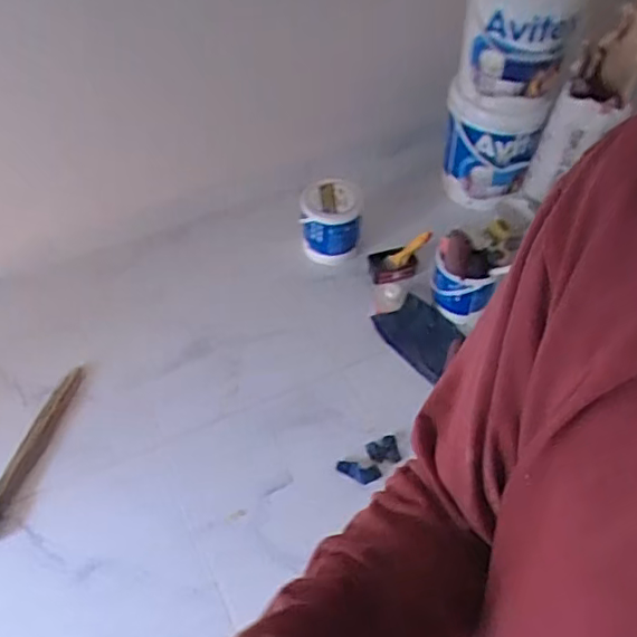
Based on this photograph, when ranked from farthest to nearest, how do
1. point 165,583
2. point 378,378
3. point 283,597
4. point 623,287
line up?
point 378,378 > point 165,583 > point 283,597 > point 623,287

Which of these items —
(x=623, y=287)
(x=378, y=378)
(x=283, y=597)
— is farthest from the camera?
(x=378, y=378)

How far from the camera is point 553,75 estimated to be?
176.2 centimetres

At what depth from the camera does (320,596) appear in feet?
1.097

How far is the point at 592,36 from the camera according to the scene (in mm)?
1719

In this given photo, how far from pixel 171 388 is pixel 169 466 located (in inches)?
8.22

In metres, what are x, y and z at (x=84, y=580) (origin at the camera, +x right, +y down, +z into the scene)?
(-0.500, 0.560, 1.426)

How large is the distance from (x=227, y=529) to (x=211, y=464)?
16.3cm

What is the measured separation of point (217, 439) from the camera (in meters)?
1.614

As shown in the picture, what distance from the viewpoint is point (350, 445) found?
1.612m

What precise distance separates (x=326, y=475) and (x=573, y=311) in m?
1.362

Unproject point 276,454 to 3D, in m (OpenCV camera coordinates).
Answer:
(-0.100, 0.323, 1.586)

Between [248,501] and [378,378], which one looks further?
[378,378]

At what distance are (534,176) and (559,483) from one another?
1.801 meters

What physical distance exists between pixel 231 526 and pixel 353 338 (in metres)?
0.588

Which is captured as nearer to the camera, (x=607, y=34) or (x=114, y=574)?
(x=114, y=574)

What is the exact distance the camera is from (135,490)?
155.6 cm

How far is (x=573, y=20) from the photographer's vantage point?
66.44 inches

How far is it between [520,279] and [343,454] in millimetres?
1355

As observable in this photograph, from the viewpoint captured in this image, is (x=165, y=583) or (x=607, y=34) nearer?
(x=165, y=583)

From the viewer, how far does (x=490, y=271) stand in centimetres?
167.9

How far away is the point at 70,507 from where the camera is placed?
1514 millimetres

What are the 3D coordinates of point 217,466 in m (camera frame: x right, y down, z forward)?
(-0.238, 0.349, 1.574)
